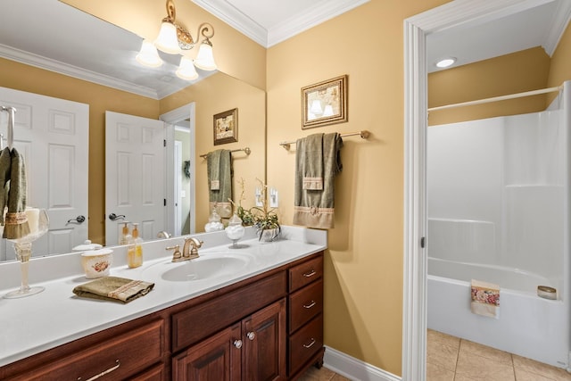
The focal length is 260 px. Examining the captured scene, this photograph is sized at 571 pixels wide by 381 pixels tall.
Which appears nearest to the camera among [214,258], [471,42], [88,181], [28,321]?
[28,321]

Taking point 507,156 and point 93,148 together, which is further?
point 507,156

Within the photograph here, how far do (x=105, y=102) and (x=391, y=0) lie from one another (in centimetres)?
172

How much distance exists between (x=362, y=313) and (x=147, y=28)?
2147 mm

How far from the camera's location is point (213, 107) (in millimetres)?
1849

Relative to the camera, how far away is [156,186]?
4.89 ft

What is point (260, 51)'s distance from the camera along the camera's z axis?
214 centimetres

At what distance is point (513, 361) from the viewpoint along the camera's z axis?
1.81m

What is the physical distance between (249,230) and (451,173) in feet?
7.42

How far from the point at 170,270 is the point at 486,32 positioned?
2.99 metres

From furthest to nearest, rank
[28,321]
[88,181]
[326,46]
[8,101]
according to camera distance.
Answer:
1. [326,46]
2. [88,181]
3. [8,101]
4. [28,321]

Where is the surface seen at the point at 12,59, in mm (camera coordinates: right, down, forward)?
(-1105, -532, 1040)

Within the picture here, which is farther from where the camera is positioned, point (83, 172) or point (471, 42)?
point (471, 42)

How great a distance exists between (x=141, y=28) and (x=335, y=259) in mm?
1827

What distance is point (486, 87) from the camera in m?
2.63

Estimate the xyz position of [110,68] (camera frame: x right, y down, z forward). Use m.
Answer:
(-0.90, -0.63, 1.32)

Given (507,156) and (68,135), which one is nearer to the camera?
(68,135)

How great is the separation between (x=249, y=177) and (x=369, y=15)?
1378mm

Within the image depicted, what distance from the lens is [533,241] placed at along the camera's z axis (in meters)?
2.31

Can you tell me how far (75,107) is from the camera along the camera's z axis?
46.7 inches

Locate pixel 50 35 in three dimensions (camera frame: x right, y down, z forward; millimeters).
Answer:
(-1047, -692, 1143)

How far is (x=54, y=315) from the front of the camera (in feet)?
2.56

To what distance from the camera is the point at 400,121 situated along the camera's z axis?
1.51m
